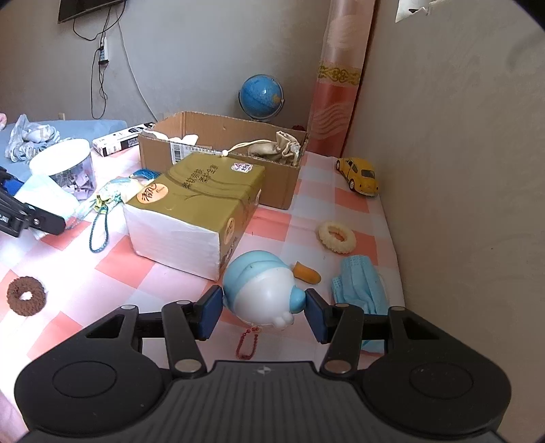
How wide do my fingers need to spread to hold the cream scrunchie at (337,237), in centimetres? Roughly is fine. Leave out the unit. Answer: 5
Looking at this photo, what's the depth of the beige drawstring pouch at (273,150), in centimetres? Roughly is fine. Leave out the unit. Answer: 30
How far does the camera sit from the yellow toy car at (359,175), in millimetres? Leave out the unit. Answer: 387
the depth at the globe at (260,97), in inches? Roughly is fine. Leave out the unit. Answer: 39
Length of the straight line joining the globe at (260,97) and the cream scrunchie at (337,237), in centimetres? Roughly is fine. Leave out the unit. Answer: 92
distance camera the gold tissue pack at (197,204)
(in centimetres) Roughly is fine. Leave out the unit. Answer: 20
